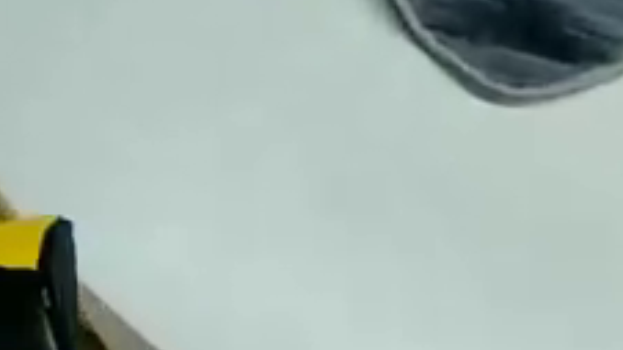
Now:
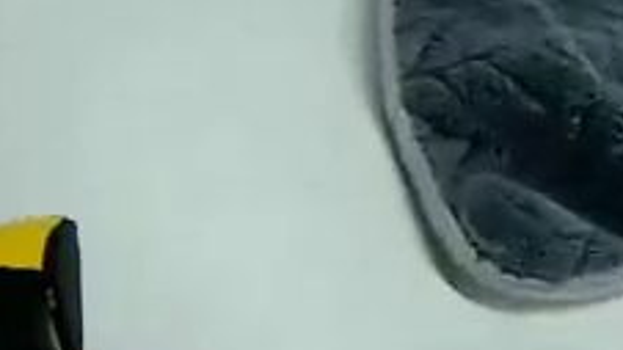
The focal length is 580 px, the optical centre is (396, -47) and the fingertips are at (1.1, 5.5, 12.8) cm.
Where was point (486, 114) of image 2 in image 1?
[473, 16]
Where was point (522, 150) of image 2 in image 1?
[498, 29]
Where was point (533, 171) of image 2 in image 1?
[507, 38]
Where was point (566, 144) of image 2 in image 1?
[522, 20]
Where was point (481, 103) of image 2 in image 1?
[469, 11]
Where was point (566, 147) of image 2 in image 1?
[522, 22]
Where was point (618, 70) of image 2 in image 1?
out of view
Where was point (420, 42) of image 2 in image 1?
out of view
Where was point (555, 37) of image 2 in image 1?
out of view
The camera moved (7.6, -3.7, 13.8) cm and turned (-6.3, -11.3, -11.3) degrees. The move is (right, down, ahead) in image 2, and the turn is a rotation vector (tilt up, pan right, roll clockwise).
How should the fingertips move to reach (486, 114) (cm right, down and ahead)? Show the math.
Same point in image 1: (473, 16)
Lens distortion: small
Without the rotation = (473, 16) rotated by (6.3, 11.3, 11.3) degrees = (584, -20)
Shift in y = -20 − 114 = -134 px
Pixels from centre = -20 − (-47) = 27 px
Depth = (focal length × move down − pixels from centre × move ahead) ÷ shift = (580 × (-3.7) − 27 × 13.8) ÷ (-134) = (-2146 − 372.6) ÷ (-134) = -2518.6 ÷ (-134) = 18.8 cm
Right of the camera ≈ 3.0 cm
Down from the camera ≈ 5.4 cm
Offset = (right, down, depth) − fingertips = (3.0, 5.4, 18.8) − (1.1, 5.5, 12.8) = (1.9, -0.1, 6.0) cm
Would closing now pinch that exact spot? no
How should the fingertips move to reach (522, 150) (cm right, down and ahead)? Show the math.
Same point in image 1: (498, 29)
Lens distortion: large, but it mostly cancels out here
Without the rotation = (498, 29) rotated by (6.3, 11.3, 11.3) degrees = (608, -2)
Shift in y = -2 − 150 = -152 px
Pixels from centre = -2 − (-47) = 45 px
Depth = (focal length × move down − pixels from centre × move ahead) ÷ shift = (580 × (-3.7) − 45 × 13.8) ÷ (-152) = (-2146 − 621) ÷ (-152) = -2767 ÷ (-152) = 18.2 cm
Right of the camera ≈ 4.2 cm
Down from the camera ≈ 6.5 cm
Offset = (right, down, depth) − fingertips = (4.2, 6.5, 18.2) − (1.1, 5.5, 12.8) = (3.1, 1.0, 5.4) cm
Would closing now pinch that exact spot? no
